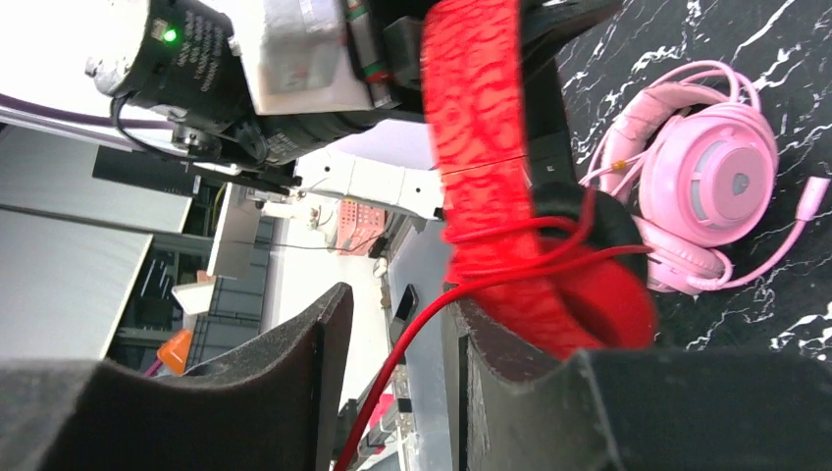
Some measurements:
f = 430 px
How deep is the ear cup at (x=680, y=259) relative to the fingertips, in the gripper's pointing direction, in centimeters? 11.2 cm
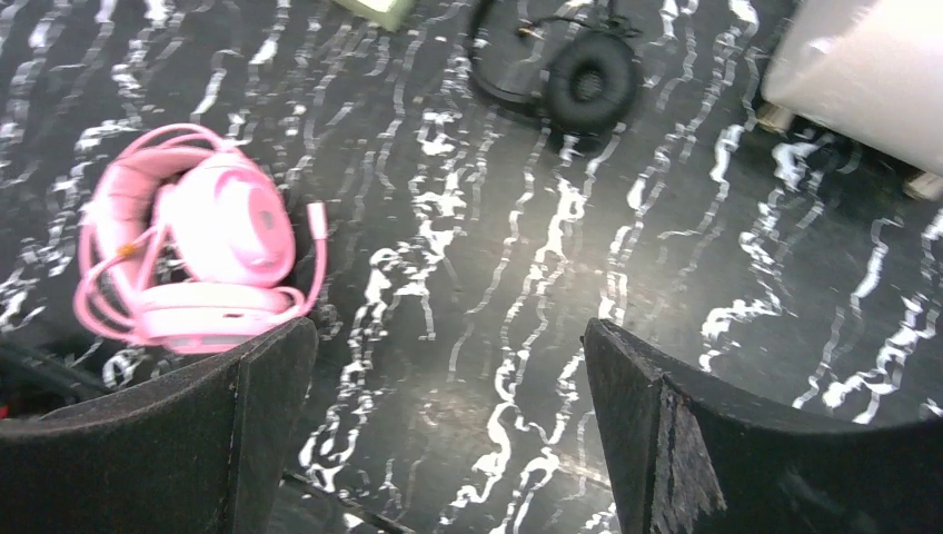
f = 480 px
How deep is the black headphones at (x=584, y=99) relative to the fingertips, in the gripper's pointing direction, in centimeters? 24.9 cm
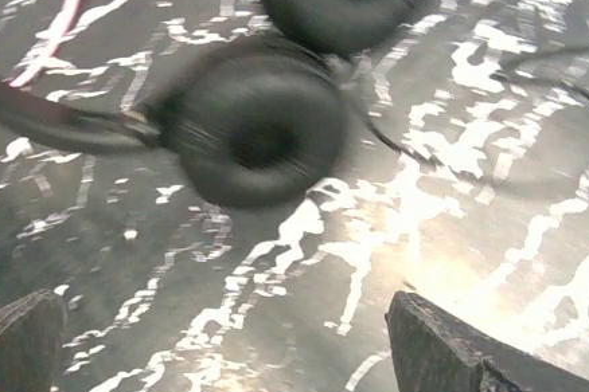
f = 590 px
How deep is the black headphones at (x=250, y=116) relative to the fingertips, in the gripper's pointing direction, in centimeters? 8.7 cm
